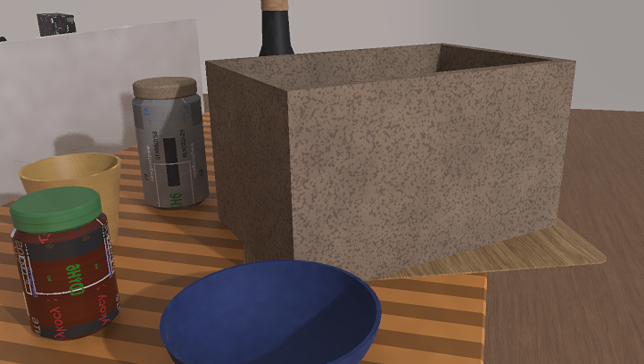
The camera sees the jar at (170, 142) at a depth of 63.3cm.
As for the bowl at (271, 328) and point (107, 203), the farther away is point (107, 203).
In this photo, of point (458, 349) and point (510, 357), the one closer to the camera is point (458, 349).
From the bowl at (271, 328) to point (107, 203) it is 23.3cm.
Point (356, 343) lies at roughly 38.2cm from the camera.
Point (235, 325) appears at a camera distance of 41.9cm.
